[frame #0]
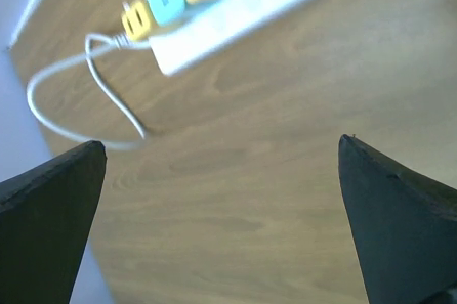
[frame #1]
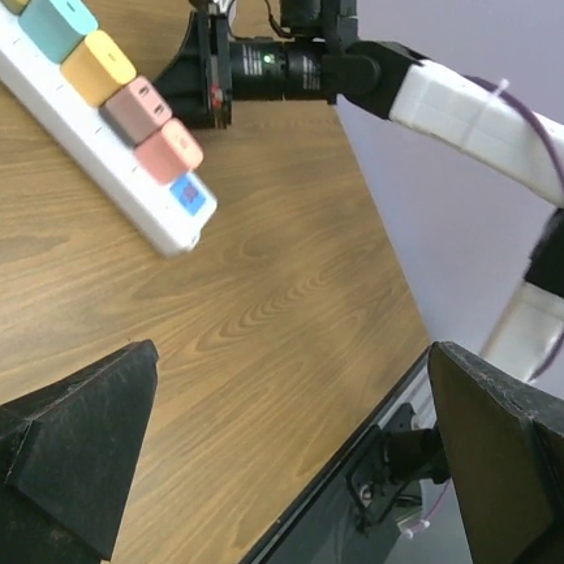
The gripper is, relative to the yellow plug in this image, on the right.
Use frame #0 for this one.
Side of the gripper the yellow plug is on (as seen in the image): left
